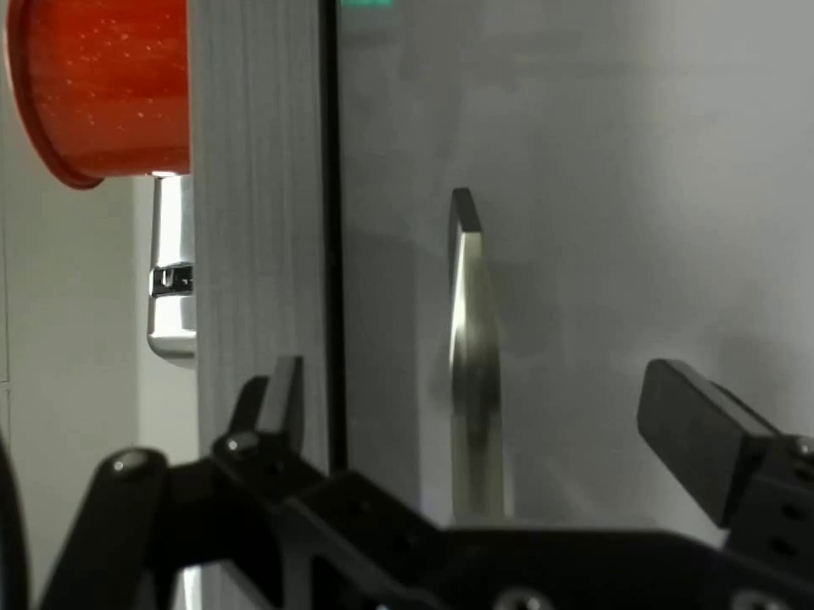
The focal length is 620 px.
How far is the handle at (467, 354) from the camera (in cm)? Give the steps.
Real span ~ 1.4 cm
Edge pixels: (450, 355), (499, 353)
Span in the image = sqrt((499 - 450)**2 + (355 - 353)**2) = 49 px
Depth = focal length * real span / span in the image = 620 * 1.4 / 49 = 17.7 cm
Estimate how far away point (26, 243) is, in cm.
85.5
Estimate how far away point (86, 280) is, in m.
0.86
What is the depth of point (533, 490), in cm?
19.9
